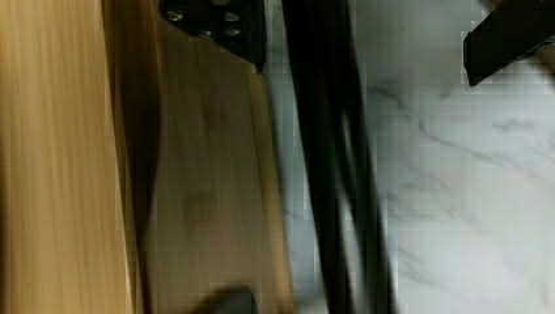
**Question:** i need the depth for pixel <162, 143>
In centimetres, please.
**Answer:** Around 12.4 centimetres.

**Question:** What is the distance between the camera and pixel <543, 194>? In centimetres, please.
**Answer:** Depth: 18.6 centimetres.

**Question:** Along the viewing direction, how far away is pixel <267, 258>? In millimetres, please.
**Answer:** Somewhere near 188 millimetres.

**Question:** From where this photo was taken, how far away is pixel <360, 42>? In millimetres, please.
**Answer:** Looks like 214 millimetres.

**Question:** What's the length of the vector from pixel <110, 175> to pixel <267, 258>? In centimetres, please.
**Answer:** Just about 10.5 centimetres.

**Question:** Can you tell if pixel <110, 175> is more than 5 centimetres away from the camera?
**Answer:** Yes.

